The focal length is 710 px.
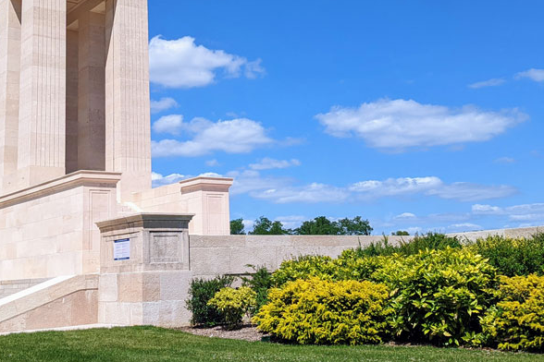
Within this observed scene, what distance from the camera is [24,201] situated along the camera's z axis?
2465cm

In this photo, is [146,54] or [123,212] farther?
[146,54]

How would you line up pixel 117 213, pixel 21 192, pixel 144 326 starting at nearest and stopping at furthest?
pixel 144 326 < pixel 117 213 < pixel 21 192

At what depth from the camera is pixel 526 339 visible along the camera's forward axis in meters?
10.9

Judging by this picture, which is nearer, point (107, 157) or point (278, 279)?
point (278, 279)

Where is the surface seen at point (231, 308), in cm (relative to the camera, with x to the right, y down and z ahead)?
(-88, 274, 1580)

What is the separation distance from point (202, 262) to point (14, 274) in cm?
956

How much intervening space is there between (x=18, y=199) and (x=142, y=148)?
5840 mm

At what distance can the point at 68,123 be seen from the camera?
35299 millimetres

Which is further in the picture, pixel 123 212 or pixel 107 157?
pixel 107 157

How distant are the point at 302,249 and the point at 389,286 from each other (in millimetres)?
8439

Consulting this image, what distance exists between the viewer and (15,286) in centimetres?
2136

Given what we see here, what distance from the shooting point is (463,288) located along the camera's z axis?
1157 centimetres

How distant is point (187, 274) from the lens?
17.0 m

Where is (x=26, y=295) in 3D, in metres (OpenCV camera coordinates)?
(-5.87, 2.72, 17.39)

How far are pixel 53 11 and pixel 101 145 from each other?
762cm

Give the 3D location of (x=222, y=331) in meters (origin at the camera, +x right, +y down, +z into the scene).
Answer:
(-1.04, 3.13, 15.33)

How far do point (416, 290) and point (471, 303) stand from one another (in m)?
0.93

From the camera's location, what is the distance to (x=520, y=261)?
13161 mm

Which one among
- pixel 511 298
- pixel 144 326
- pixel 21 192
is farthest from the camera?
pixel 21 192

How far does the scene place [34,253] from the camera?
23.4m

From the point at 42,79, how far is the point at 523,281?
22.3 meters

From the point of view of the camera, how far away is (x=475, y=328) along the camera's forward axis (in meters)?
11.8
